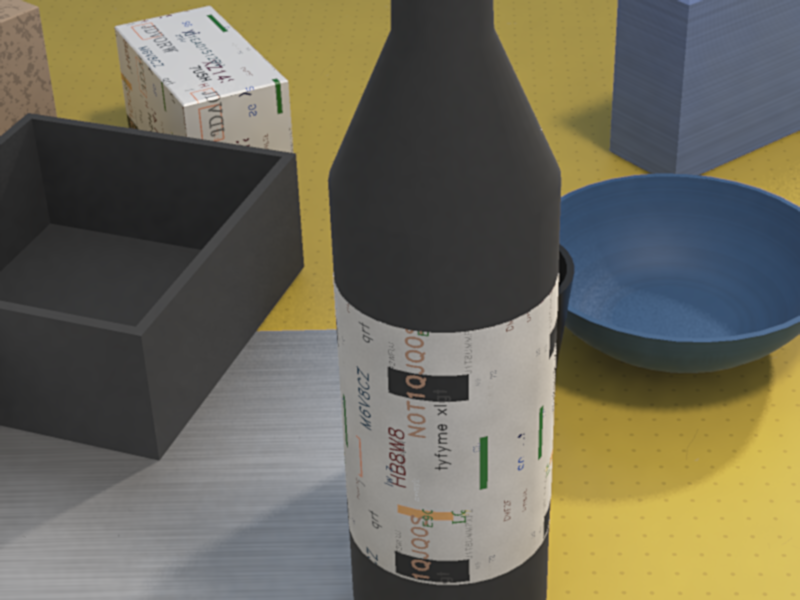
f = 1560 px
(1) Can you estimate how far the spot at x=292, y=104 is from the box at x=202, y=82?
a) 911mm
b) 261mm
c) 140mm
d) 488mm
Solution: c
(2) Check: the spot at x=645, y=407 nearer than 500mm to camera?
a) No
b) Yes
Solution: a
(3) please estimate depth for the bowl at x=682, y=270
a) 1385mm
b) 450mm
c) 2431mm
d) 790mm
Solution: d
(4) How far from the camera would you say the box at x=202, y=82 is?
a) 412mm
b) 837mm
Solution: b
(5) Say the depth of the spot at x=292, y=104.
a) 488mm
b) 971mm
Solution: b
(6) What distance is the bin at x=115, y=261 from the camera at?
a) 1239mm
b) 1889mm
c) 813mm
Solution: c
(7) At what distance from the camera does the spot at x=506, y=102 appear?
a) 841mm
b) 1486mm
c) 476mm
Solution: c
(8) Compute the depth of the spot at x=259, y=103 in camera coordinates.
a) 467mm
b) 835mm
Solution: b
